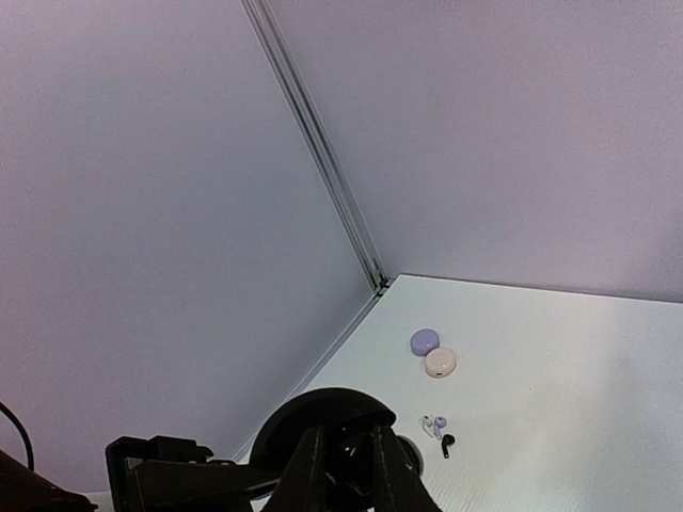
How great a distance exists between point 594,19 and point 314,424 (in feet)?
1.593

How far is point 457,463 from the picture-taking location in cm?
39.1

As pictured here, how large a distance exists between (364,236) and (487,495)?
55.5cm

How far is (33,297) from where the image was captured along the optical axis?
13.79 inches

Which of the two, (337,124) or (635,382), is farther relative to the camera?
(337,124)

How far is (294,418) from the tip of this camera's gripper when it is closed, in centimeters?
1.7

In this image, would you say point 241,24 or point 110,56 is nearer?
point 110,56

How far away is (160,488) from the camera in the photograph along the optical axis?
109mm

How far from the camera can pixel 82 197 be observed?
395 mm

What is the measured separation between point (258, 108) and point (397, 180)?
0.279 m

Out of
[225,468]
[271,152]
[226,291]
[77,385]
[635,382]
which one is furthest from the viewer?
[271,152]

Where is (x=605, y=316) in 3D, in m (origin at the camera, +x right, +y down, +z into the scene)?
(0.410, 0.096, 0.462)

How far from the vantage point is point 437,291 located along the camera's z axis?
2.267 ft

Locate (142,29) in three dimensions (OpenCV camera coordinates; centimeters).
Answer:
(-30.4, -34.2, 41.9)

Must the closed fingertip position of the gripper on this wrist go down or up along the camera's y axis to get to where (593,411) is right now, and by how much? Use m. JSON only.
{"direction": "down", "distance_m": 0.146}

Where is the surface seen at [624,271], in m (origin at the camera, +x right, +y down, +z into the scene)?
(0.443, 0.026, 0.454)

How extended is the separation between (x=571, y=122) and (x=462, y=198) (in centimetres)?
22.8

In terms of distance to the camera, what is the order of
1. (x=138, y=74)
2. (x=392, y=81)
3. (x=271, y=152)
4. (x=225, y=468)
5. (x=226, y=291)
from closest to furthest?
(x=225, y=468)
(x=138, y=74)
(x=392, y=81)
(x=226, y=291)
(x=271, y=152)

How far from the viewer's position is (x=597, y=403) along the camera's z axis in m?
0.363

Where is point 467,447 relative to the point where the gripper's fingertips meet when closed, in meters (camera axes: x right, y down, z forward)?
(0.159, 0.194, 0.311)

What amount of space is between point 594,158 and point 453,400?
0.392m

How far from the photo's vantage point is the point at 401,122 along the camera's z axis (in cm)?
56.0

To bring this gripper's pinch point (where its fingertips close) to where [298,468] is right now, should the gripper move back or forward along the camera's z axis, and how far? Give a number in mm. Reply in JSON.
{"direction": "back", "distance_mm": 22}

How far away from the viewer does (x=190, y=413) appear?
20.61 inches

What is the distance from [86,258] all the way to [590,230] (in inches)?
28.34

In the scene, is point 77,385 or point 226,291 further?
point 226,291

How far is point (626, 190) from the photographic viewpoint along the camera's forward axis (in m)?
0.390
